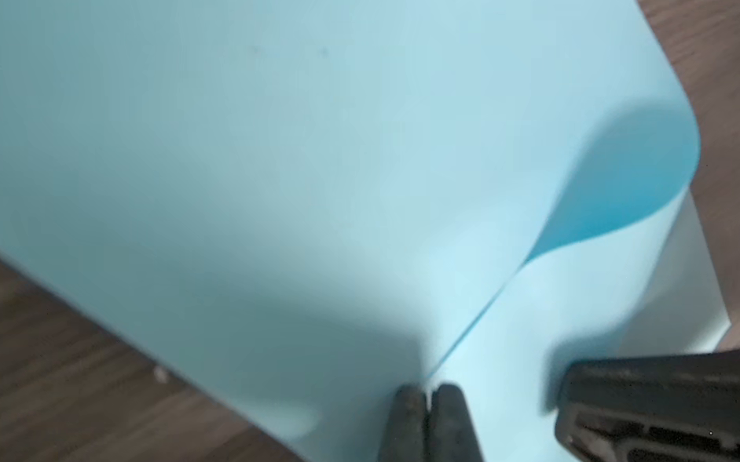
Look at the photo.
Operator: The point at (408, 425) is how far from the camera? No need to be exact. Answer in a sentence.
Robot: Its depth is about 88 millimeters.
Operator: How far from the point at (464, 37) is the point at (183, 146)? No need to be exact. Tell me briefly.
Robot: approx 44 millimeters
Operator: What's the camera depth reading for the point at (183, 146)? No need to be exact. Answer in a sentence.
Robot: It's 69 millimeters away.
Operator: Is the point at (728, 138) more in the foreground than the point at (464, 37)? Return a boolean.
Robot: False
Operator: Can you estimate how far the point at (329, 10) is from the point at (728, 138)? No need to be exact. Tell me briefly.
Robot: Close to 119 millimeters.
Operator: how far away is the point at (329, 10) from the camera in this shot
No need to be exact. Answer in a sentence.
Robot: I'd estimate 68 millimeters.
Operator: How far into the scene is the point at (215, 415), counting from the camera? No need to be exact. Answer in a sentence.
Robot: The point at (215, 415) sits about 87 millimeters away.
